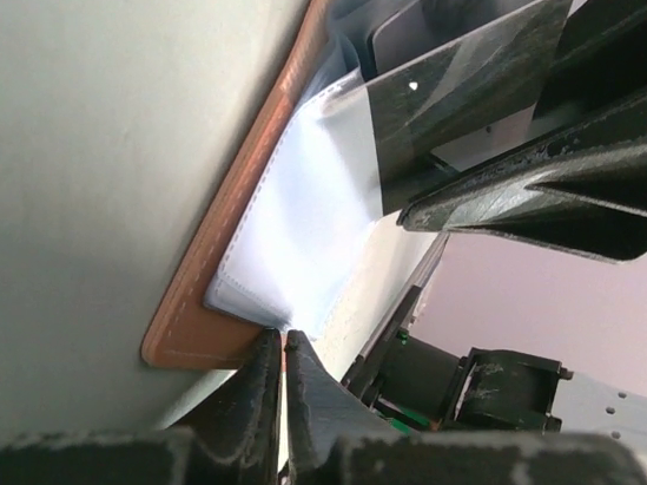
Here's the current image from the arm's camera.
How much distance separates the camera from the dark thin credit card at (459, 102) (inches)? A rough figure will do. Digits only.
5
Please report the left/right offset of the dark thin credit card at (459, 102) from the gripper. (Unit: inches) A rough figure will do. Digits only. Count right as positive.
2
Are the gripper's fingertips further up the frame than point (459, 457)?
yes
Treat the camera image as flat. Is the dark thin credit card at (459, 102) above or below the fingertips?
above
